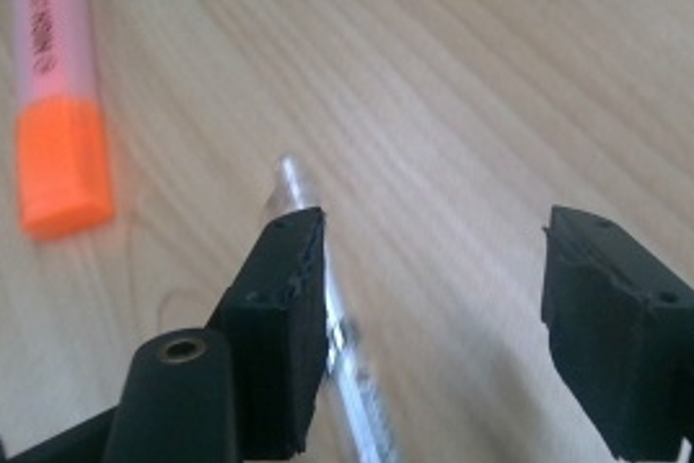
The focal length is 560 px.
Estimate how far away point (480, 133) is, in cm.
16.5
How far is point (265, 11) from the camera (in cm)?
19.8
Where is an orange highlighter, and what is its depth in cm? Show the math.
Location: (66, 200)
Endpoints: (20, 95), (95, 88)
Size in pixels = √((95 - 20)² + (95 - 88)²) = 75 px
True size ≈ 2.2 cm
Depth = focal length · true size / size in pixels = 560 · 2.2 / 75 = 16.4 cm
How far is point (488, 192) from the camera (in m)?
0.16
